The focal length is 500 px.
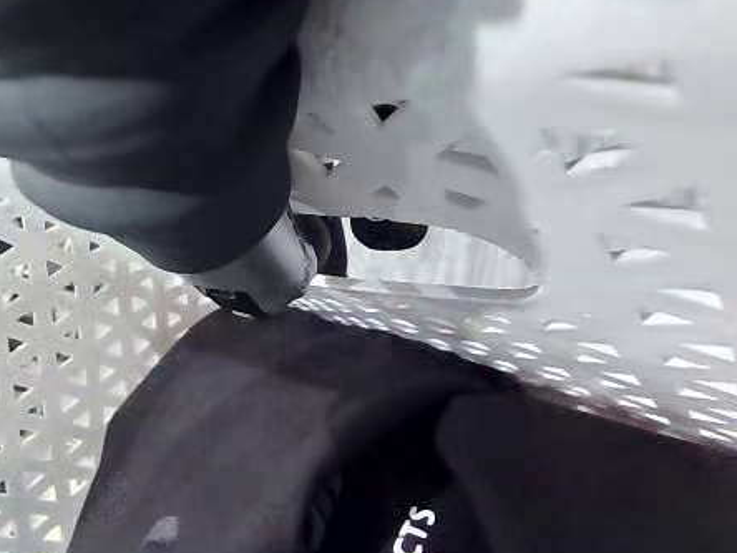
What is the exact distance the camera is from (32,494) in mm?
189

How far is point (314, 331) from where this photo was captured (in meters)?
0.182

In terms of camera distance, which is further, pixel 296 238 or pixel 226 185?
pixel 296 238

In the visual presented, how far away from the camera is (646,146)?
55 mm

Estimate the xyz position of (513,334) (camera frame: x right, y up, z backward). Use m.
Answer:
(0.035, -0.014, -0.125)

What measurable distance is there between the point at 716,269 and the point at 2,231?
0.203m

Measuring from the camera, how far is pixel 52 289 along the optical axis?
0.186 meters

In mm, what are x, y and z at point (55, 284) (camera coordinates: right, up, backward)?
(-122, -3, -187)

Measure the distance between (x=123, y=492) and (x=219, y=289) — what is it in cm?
10.6

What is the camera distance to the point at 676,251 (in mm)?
68

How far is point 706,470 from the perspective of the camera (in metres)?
0.149

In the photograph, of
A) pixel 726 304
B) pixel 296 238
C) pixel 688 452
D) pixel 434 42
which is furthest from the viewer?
pixel 688 452

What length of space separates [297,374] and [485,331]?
0.068 metres

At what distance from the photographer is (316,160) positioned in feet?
0.269

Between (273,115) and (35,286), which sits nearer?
(273,115)

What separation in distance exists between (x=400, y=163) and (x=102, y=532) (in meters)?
0.162

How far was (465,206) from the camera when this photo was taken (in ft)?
0.258

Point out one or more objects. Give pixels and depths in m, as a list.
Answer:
- black garment (555, 499): 0.142 m
